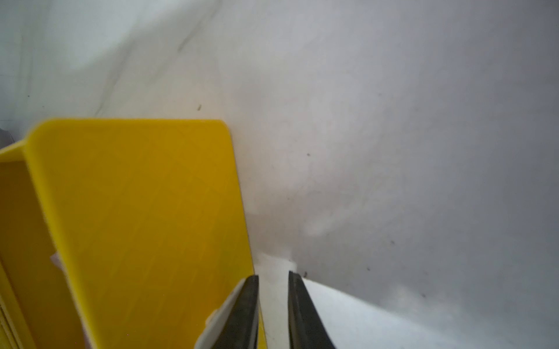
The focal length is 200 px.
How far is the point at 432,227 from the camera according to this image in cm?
6.9

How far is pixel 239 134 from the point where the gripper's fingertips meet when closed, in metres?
0.072

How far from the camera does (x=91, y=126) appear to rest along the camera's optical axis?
53mm

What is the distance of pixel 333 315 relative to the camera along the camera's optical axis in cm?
9.5

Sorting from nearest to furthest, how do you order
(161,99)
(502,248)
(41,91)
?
(502,248), (161,99), (41,91)

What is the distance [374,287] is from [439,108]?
0.224 feet

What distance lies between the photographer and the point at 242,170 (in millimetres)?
104

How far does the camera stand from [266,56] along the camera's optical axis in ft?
0.275

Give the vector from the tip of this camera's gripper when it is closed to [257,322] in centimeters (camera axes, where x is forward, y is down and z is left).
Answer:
(-1.2, 0.8, 0.7)

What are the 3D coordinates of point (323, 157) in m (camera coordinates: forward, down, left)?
(0.082, -0.007, -0.021)

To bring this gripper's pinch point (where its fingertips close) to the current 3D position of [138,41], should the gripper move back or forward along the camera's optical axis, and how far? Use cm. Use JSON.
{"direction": "forward", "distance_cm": 2.4}

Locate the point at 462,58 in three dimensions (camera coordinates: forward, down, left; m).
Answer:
(0.057, -0.032, -0.055)

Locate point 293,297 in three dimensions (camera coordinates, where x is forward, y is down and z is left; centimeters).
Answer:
(7.7, 4.5, -0.8)

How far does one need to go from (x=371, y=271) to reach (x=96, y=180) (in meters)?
0.101

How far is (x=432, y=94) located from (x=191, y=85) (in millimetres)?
108

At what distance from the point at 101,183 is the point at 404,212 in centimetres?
9.8

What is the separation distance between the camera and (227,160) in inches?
3.88

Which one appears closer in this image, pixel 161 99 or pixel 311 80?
pixel 311 80

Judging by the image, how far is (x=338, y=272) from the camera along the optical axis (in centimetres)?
9.0

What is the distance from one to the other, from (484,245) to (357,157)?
4.7 cm

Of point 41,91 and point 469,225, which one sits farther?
point 41,91

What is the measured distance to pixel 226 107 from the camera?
9.9 centimetres

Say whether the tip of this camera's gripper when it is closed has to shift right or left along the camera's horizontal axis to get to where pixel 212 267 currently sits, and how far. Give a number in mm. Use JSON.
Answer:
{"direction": "left", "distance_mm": 27}

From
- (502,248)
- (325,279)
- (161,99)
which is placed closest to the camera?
(502,248)

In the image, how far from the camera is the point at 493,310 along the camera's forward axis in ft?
0.215

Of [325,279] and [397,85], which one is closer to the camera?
[397,85]

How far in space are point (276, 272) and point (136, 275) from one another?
6.7 centimetres
